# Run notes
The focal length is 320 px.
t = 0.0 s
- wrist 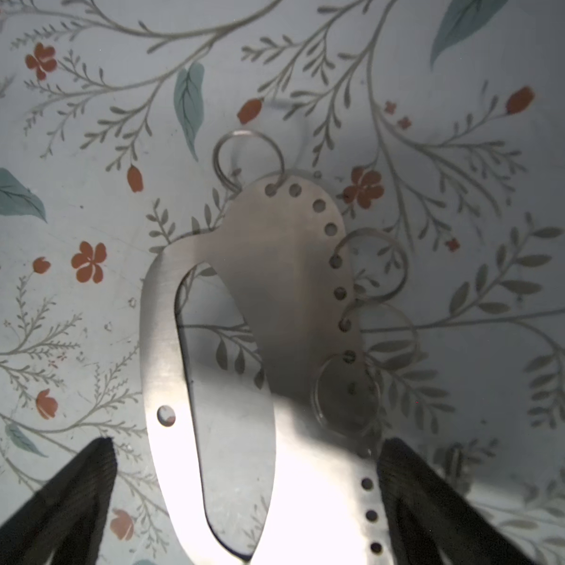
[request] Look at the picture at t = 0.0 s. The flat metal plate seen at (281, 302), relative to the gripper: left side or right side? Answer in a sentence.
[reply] The flat metal plate seen at (281, 302) lies to the gripper's right.
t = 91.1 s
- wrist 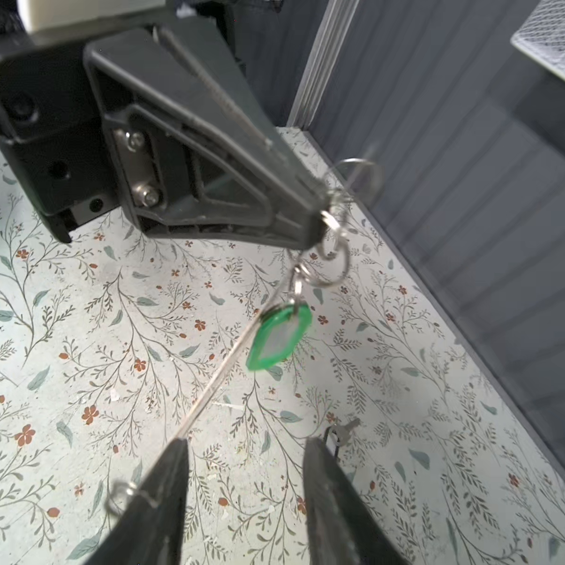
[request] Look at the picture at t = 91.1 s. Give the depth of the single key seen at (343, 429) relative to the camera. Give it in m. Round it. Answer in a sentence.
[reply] The single key seen at (343, 429) lies at roughly 0.43 m from the camera.
